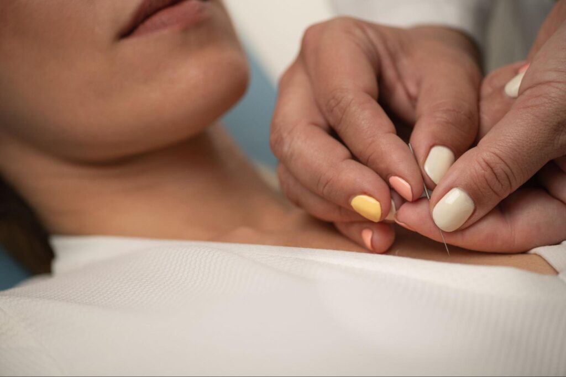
Which is further into the scene, the acupuncture needle at (429, 201) or the spot at (517, 322)? Answer in a sentence. Checking the acupuncture needle at (429, 201) against the spot at (517, 322), the farther from the camera turns out to be the acupuncture needle at (429, 201).
Estimate depth: the spot at (544, 318). Use cm. Answer in a sentence. The z-distance from the camera to the spot at (544, 318) is 19.4 centimeters.
what depth is the spot at (344, 164) at
Use cm. Answer in a sentence. The z-distance from the camera to the spot at (344, 164) is 24.0 centimeters.
In this image, is the spot at (366, 44) over 20 centimeters away from the camera? (Y/N) Y
